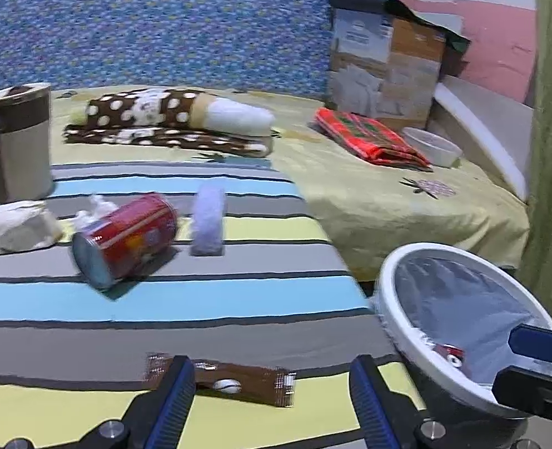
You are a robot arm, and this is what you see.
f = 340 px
**Judging from the image, how far is the crumpled tissue seen at (14, 224) from the brown wrapper seen at (242, 383)?**
248 millimeters

**Order the mug seen at (16, 144) and pixel (229, 83) by distance to the camera: which is closest?**
the mug seen at (16, 144)

**which one closer to camera, the crumpled tissue seen at (14, 224) or the brown wrapper seen at (242, 383)?**
the brown wrapper

**What's the as-the-crow-flies distance from pixel (534, 296) to the bed seen at (386, 191)?**
616 millimeters

**Depth reading at pixel (458, 73)?**
1263 millimeters

**Say the depth of the bed seen at (386, 191).**
745 millimeters

**what is distance of the white bin seen at (408, 336) to the camera**
249 millimeters

